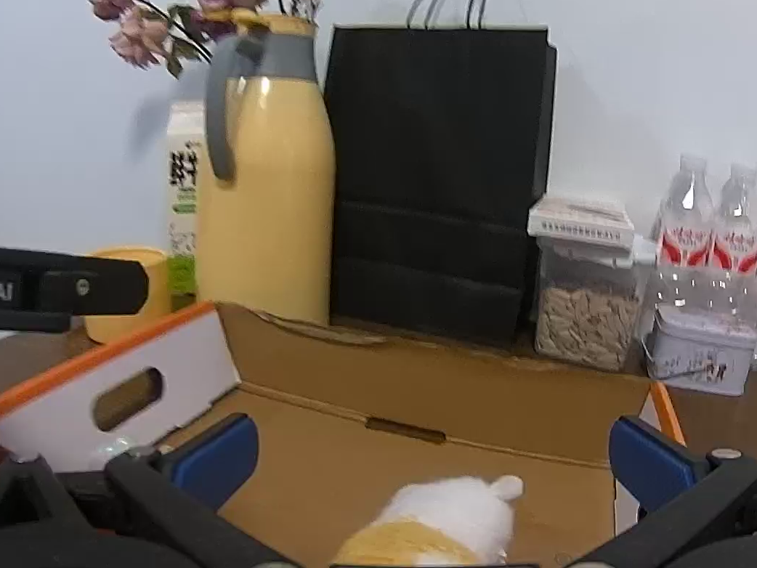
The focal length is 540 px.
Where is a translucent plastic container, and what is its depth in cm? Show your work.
Pixel: (589, 303)
Edges: (538, 299), (638, 312)
Apparent size = √((638 - 538)² + (312 - 299)²) = 101 px
True size ≈ 10.0 cm
Depth = focal length × true size / apparent size = 540 × 10.0 / 101 = 53.5 cm
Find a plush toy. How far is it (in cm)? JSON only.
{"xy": [452, 522], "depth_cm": 20.9}
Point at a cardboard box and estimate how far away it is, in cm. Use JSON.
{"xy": [355, 414], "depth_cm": 38.2}
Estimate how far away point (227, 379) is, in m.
0.389
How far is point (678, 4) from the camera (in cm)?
52.0
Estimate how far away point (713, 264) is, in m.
0.532
